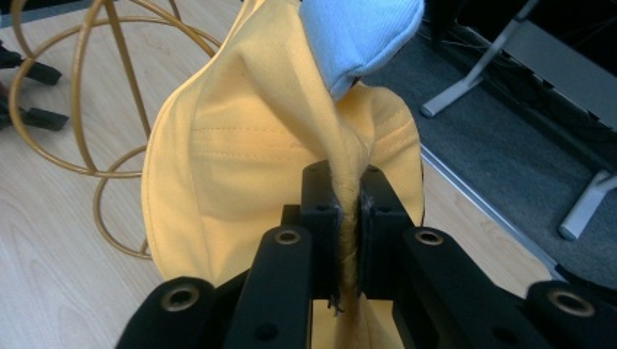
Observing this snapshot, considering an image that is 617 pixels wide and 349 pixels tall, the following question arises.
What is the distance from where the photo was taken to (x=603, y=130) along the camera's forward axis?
1.708 metres

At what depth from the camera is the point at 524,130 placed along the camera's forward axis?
1575 millimetres

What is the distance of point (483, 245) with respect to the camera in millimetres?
444

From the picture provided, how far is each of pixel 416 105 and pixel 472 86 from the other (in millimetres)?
358

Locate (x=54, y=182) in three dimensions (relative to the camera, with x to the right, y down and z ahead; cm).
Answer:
(-29.8, 1.0, 36.9)

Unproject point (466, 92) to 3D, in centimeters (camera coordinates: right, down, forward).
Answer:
(80.0, -41.4, 159.1)

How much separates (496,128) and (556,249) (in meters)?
0.601

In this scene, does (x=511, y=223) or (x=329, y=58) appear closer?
(x=329, y=58)

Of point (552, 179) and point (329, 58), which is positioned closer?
point (329, 58)

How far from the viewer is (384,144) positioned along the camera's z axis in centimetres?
15.0

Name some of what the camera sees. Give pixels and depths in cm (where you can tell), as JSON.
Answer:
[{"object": "yellow fabric", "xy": [240, 166], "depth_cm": 13.9}, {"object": "blue brim", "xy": [360, 35]}]

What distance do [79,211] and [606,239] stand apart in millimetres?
1791

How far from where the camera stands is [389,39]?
87mm

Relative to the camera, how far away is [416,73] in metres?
1.637

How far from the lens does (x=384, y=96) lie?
0.485ft

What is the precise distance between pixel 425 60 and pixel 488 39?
413 millimetres

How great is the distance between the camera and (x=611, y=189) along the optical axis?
1472mm

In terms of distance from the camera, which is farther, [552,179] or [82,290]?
[552,179]
